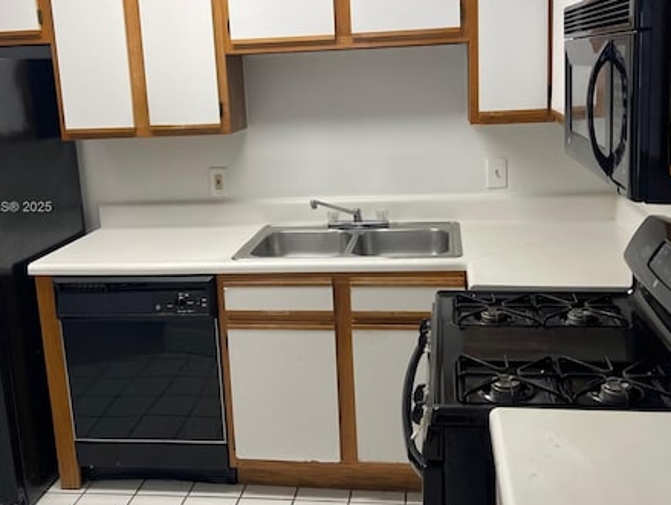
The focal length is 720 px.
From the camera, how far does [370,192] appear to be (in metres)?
3.01

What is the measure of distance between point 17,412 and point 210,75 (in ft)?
4.67

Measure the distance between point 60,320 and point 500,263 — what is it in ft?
5.27

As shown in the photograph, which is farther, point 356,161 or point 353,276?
point 356,161

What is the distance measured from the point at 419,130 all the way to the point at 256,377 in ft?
3.86

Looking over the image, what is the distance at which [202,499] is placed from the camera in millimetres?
2729

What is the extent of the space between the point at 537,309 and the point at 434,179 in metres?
1.13

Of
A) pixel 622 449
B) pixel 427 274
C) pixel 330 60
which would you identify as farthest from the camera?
pixel 330 60

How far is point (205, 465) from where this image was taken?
276cm

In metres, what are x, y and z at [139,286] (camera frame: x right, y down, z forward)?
(-0.70, 0.12, 2.59)

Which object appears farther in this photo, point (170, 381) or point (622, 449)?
point (170, 381)

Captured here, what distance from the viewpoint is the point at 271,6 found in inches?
101

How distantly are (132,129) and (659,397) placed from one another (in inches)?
82.6

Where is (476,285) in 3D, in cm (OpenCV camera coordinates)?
(42, 10, 216)

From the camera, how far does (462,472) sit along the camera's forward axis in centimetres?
143

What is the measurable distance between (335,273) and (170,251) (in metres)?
0.67

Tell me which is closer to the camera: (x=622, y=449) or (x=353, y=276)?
(x=622, y=449)

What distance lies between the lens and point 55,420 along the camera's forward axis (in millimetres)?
2774

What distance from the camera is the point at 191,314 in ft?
8.47

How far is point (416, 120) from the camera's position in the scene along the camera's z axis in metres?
2.91

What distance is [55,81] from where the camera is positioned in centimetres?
278

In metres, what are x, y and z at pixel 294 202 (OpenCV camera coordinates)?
(-0.17, -0.21, 3.02)

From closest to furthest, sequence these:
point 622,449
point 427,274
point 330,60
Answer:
point 622,449
point 427,274
point 330,60
